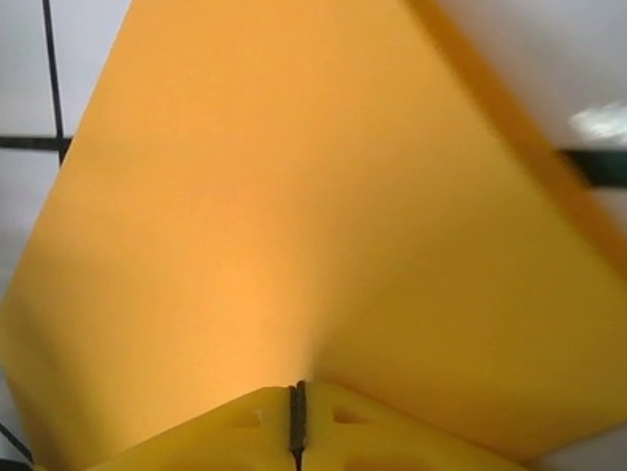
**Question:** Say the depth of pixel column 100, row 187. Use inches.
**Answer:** approx. 5.0 in

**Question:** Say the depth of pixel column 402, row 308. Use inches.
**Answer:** approx. 3.2 in

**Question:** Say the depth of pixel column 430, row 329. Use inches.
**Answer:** approx. 3.1 in

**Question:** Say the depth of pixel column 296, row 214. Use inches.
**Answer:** approx. 3.5 in

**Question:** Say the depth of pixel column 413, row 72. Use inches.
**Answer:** approx. 2.8 in

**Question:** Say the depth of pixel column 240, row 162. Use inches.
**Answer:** approx. 3.7 in

